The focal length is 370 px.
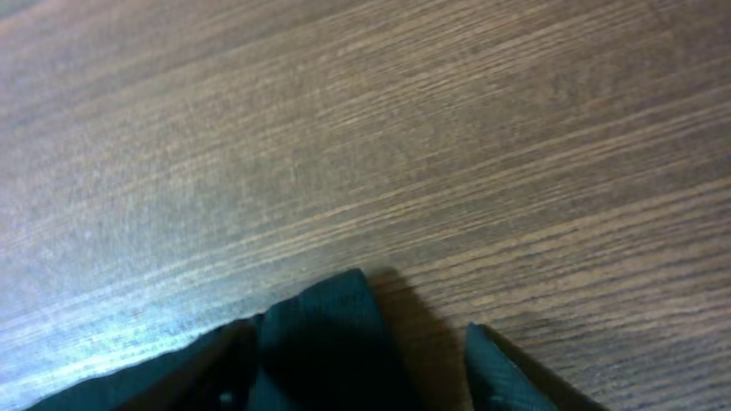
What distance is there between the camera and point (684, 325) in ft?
0.32

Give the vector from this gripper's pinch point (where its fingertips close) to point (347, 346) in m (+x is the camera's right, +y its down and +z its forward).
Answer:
(-0.004, 0.008, 0.016)

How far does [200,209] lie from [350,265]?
67mm

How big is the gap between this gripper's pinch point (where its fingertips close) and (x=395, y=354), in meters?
0.02

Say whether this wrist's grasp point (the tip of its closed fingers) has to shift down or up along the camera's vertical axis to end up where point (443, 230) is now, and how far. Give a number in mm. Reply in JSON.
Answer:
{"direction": "up", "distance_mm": 26}

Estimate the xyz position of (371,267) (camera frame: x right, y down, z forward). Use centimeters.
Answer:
(0.3, 2.1, 12.3)

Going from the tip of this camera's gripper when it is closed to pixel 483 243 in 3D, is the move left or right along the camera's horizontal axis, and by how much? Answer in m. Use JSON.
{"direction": "right", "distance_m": 0.039}

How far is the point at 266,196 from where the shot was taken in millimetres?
142

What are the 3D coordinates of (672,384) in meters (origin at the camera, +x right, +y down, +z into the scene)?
(0.080, 0.046, 0.094)

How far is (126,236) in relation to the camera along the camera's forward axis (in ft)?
0.49

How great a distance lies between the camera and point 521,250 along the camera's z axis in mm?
114

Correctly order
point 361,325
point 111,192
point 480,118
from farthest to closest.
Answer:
point 111,192, point 480,118, point 361,325

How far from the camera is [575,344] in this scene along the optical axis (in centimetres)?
10.2

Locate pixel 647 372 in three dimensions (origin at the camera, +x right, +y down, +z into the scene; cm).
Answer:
(7.5, 4.4, 9.6)

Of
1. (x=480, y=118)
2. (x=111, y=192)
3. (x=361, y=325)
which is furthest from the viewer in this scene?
(x=111, y=192)

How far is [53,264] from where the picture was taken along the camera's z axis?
0.15 meters

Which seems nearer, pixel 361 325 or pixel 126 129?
pixel 361 325

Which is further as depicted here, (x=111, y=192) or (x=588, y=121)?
(x=111, y=192)

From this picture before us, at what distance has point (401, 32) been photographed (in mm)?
157

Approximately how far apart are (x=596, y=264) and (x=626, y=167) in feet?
0.11

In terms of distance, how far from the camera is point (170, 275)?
139mm

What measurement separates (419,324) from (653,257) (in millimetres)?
70

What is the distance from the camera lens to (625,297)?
0.10 m

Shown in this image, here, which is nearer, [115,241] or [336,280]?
[336,280]

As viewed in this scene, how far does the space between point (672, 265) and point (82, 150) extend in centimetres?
23.5

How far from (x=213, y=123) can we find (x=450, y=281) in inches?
4.69

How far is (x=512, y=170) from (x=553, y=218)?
0.02 m
